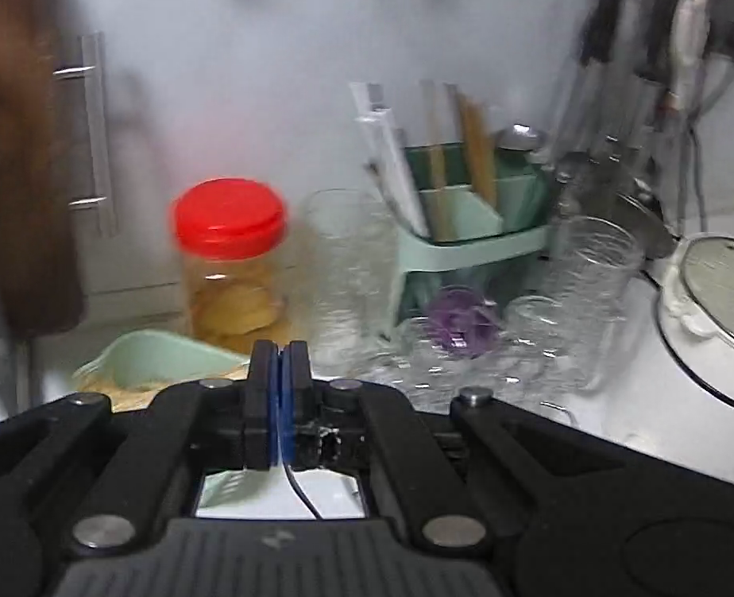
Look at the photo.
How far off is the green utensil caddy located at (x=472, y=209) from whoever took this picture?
Looks like 0.548 metres.

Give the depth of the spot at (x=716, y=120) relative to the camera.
Close to 0.794 metres.

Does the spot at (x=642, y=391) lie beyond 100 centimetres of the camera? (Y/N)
N

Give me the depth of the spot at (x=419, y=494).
Looks like 0.073 metres.

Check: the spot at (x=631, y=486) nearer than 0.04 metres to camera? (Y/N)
N

